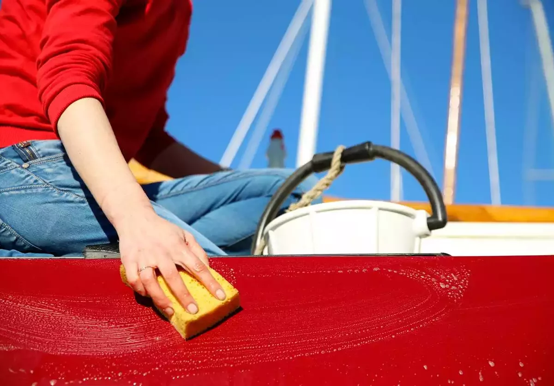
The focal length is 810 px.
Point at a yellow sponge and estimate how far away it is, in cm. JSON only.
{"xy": [203, 302], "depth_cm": 102.1}
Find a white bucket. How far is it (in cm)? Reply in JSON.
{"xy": [348, 230], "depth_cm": 134.7}
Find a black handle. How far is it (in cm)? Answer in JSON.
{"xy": [354, 158], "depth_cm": 145.4}
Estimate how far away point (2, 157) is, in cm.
137.4
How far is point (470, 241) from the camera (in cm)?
181.8
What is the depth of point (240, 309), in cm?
105.0
